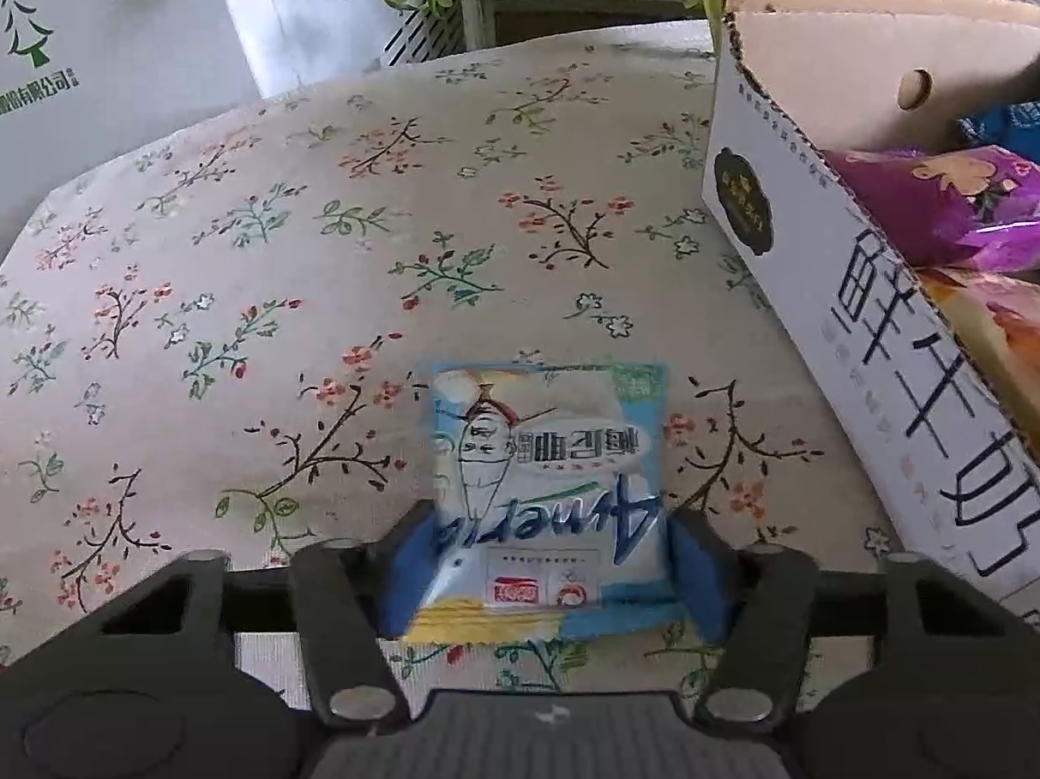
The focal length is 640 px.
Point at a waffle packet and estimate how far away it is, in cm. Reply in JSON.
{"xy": [550, 543], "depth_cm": 13.1}
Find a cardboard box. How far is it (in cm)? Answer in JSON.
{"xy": [820, 64], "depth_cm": 18.9}
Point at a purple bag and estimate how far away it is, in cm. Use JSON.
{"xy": [982, 207], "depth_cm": 13.1}
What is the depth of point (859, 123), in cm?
21.4
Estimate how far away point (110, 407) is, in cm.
20.2
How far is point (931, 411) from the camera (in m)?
0.126
